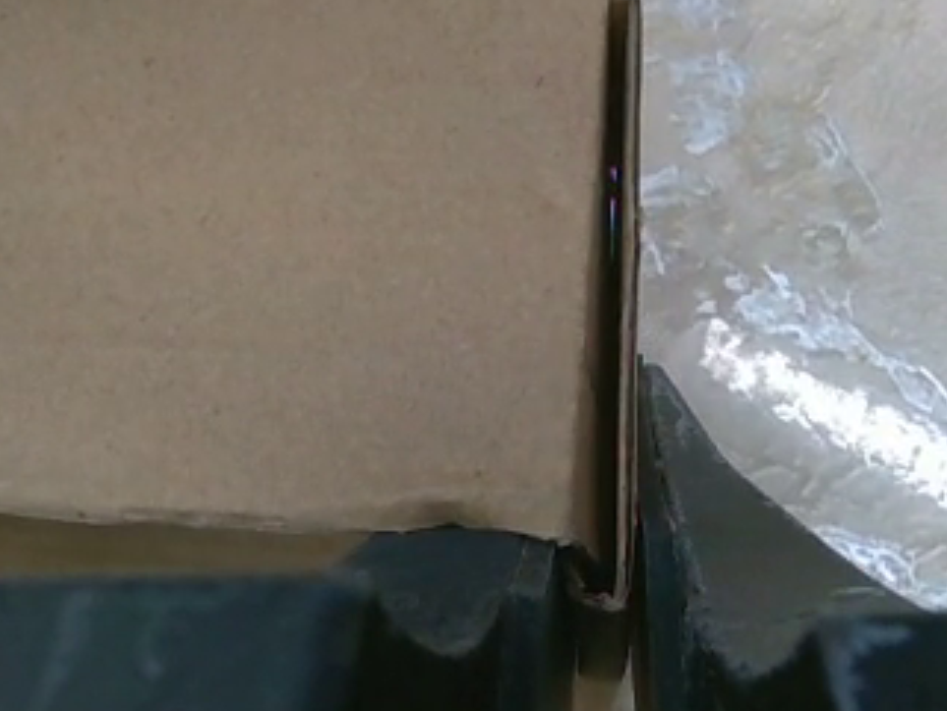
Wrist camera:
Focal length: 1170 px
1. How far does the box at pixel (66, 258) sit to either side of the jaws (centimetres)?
left: 4.5 cm
